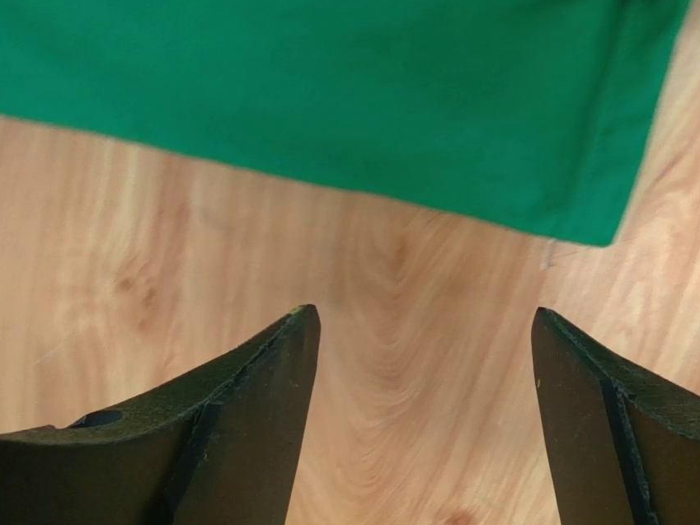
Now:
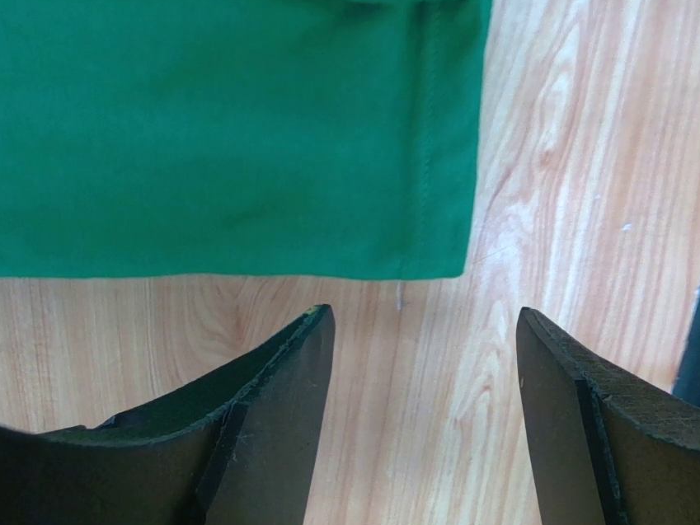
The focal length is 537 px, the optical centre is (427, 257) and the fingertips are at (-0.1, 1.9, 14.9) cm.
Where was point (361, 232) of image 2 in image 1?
[527, 186]
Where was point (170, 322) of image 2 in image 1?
[348, 236]
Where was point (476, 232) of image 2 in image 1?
[631, 211]
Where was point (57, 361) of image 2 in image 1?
[258, 248]
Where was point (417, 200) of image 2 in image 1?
[584, 166]
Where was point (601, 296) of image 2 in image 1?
out of view
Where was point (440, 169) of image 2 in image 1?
[612, 141]
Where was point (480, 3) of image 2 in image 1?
out of view
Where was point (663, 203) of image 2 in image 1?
out of view
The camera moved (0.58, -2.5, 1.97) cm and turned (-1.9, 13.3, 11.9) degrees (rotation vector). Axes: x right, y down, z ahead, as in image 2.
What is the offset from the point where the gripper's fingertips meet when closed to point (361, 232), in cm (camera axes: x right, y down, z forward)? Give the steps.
Same point in image 1: (527, 186)
Lens distortion: small
Corrected for the turn = (527, 186) rotated by (1.9, -13.3, -11.9) degrees = (384, 163)
Disparity in y = 163 − 232 = -69 px
Pixels from centre = 163 − 257 = -94 px
Depth = (focal length × move down − pixels from centre × move ahead) ÷ disparity = (537 × (-2.5) − (-94) × 1.97) ÷ (-69) = (-1342.5 − (-185.18)) ÷ (-69) = -1157.32 ÷ (-69) = 16.8 cm
Right of the camera = (x − centre x) × depth ÷ focal length = (361 − 427) × 16.8 ÷ 537 = -2.1 cm
Down from the camera = (y − centre y) × depth ÷ focal length = (232 − 257) × 16.8 ÷ 537 = -0.8 cm
From the fingertips = (right, down, depth) − fingertips = (-2.1, -0.8, 16.8) − (-0.1, 1.9, 14.9) = (-2.0, -2.7, 1.9) cm
Between the fingers? no
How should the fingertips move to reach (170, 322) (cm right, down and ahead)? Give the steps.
Same point in image 1: (348, 236)
Lens distortion: small
Corrected for the turn = (348, 236) rotated by (1.9, -13.3, -11.9) degrees = (210, 248)
Disparity in y = 248 − 322 = -74 px
Pixels from centre = 248 − 257 = -9 px
Depth = (focal length × move down − pixels from centre × move ahead) ÷ disparity = (537 × (-2.5) − (-9) × 1.97) ÷ (-74) = (-1342.5 − (-17.73)) ÷ (-74) = -1324.77 ÷ (-74) = 17.9 cm
Right of the camera = (x − centre x) × depth ÷ focal length = (170 − 427) × 17.9 ÷ 537 = -8.6 cm
Down from the camera = (y − centre y) × depth ÷ focal length = (322 − 257) × 17.9 ÷ 537 = 2.2 cm
From the fingertips = (right, down, depth) − fingertips = (-8.6, 2.2, 17.9) − (-0.1, 1.9, 14.9) = (-8.5, 0.3, 3.0) cm
Between the fingers? no
